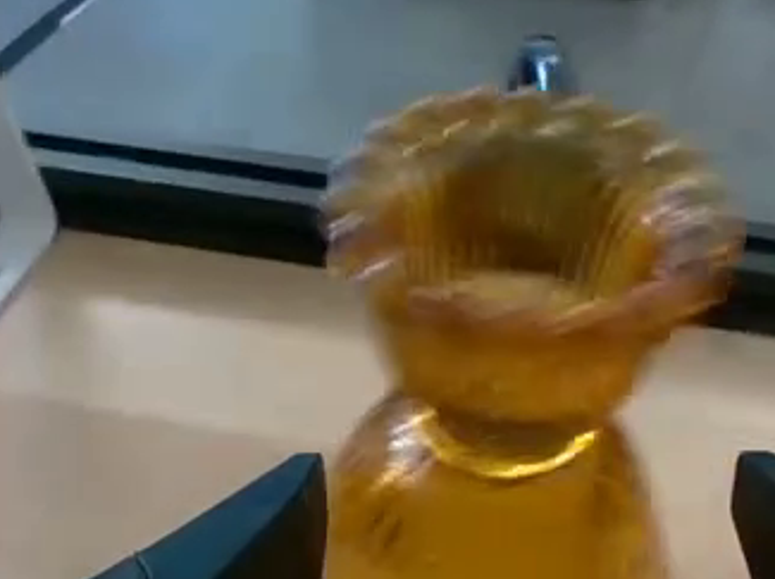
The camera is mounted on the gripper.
### Up or down in the image to point at the amber holder located at (504, 453)?
Up

